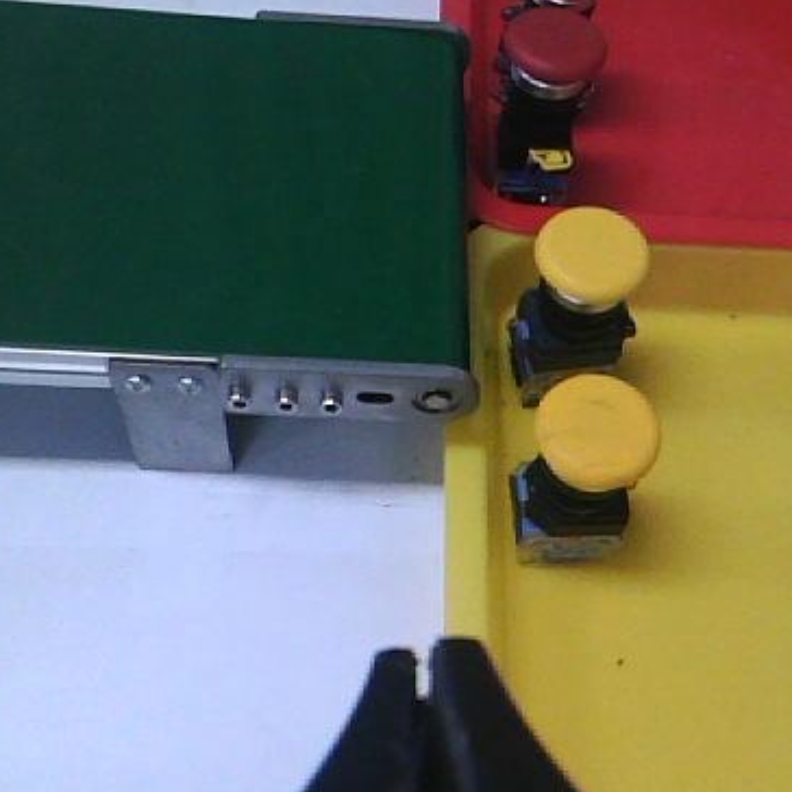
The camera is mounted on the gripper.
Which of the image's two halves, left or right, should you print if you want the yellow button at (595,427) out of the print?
left
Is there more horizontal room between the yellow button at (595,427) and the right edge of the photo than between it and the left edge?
no
